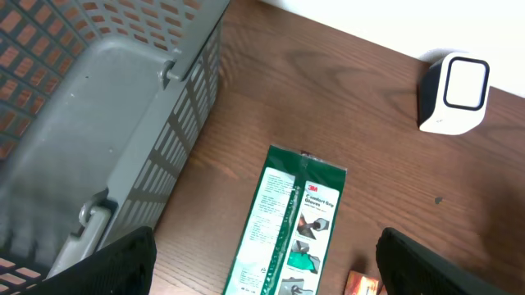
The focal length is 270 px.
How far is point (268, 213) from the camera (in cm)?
42.3
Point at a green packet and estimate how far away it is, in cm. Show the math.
Pixel: (280, 259)
Edge pixels: (246, 218), (329, 243)
Size in pixels = √((329 − 246)² + (243 − 218)²) = 87 px
Physical size ≈ 13.6 cm
Depth = focal length × physical size / size in pixels = 270 × 13.6 / 87 = 42.2 cm
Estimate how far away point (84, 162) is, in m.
0.405
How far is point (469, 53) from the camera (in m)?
0.480
